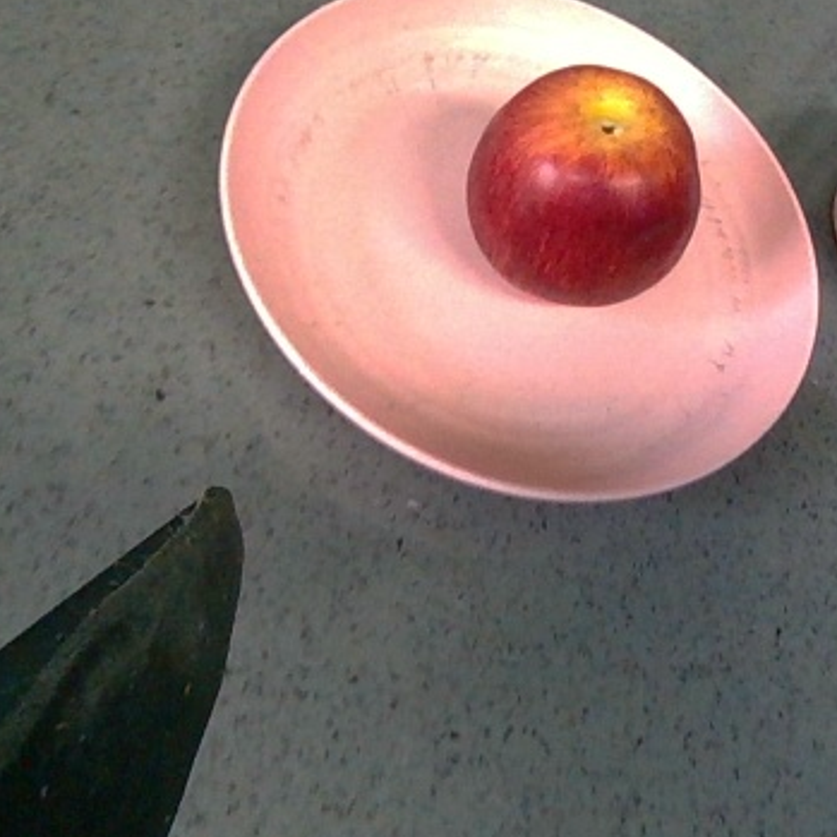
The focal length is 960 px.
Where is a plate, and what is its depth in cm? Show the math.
Location: (507, 389)
Opposite edges: (236, 99), (800, 381)
Size in the image = sqrt((800 - 236)^2 + (381 - 99)^2) = 631 px
Actual size ≈ 21.6 cm
Distance from the camera = focal length * actual size / size in the image = 960 * 21.6 / 631 = 32.9 cm
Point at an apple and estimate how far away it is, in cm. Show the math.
Location: (586, 171)
Opposite edges: (582, 65), (582, 303)
Size in the image = 303 - 65 = 238 px
Actual size ≈ 7.9 cm
Distance from the camera = focal length * actual size / size in the image = 960 * 7.9 / 238 = 31.9 cm
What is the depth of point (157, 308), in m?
0.30
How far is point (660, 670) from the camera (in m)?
0.29
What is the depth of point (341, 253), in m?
0.33
